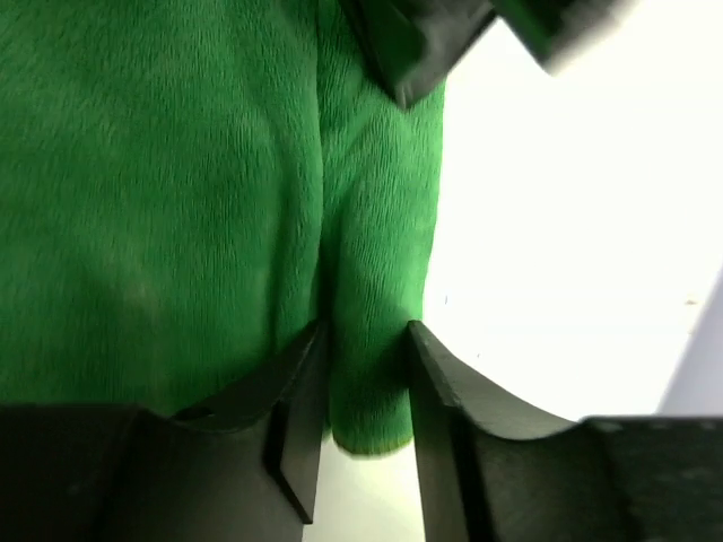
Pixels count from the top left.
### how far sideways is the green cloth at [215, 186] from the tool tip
left: 3.8 centimeters

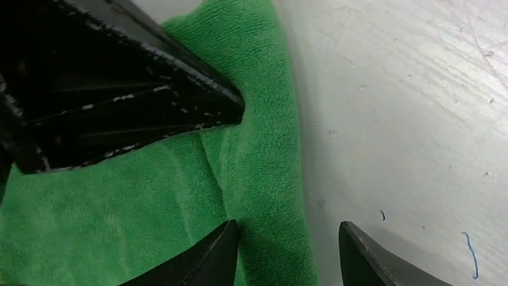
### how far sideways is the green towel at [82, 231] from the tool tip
left: 12.6 centimeters

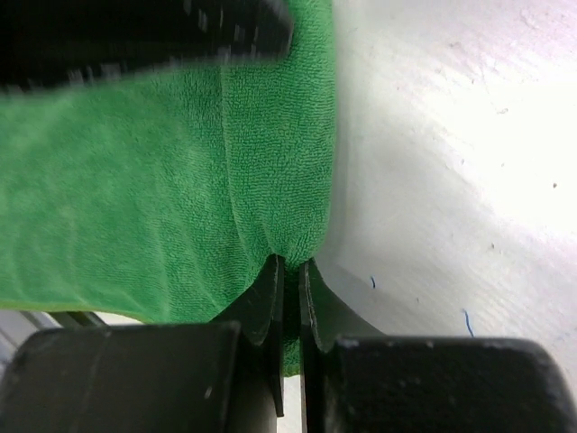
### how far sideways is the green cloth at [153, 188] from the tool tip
left: 7.0 centimeters

